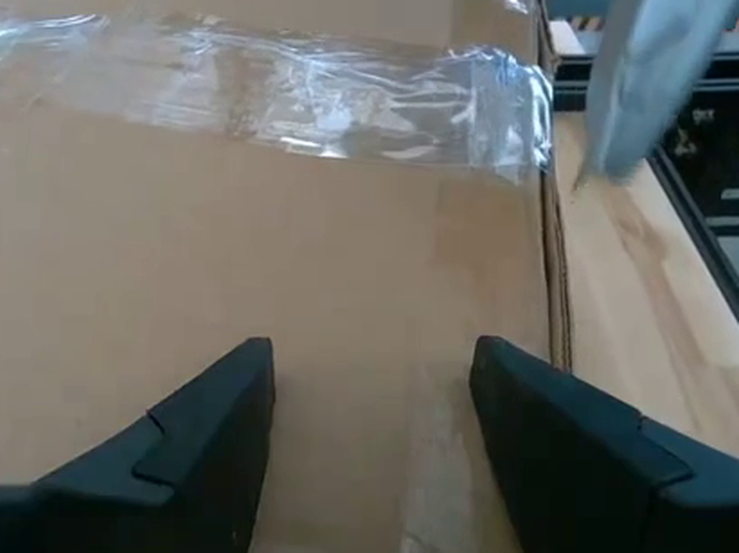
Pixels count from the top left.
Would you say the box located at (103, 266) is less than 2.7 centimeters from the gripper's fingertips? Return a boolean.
False
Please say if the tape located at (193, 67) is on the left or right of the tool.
Left.
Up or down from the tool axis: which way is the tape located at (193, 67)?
Up.
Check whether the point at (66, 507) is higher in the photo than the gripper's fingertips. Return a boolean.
False.
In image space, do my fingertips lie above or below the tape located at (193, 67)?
Below.
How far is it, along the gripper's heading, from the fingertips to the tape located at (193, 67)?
95 millimeters.
